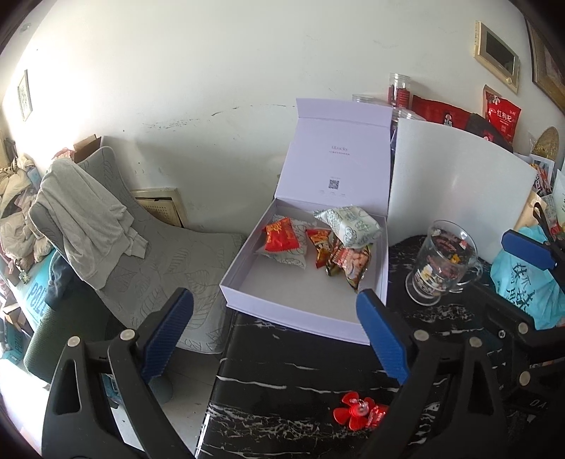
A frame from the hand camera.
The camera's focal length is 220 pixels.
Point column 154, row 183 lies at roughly 818 mm from the camera.
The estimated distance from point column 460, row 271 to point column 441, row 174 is 184 mm.
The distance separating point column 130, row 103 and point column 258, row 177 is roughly 585 mm.
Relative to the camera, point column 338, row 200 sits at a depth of 400 mm.
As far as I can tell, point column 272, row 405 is 205 mm from the camera.
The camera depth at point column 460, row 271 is 208 mm.
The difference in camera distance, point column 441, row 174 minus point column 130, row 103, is -286 mm.
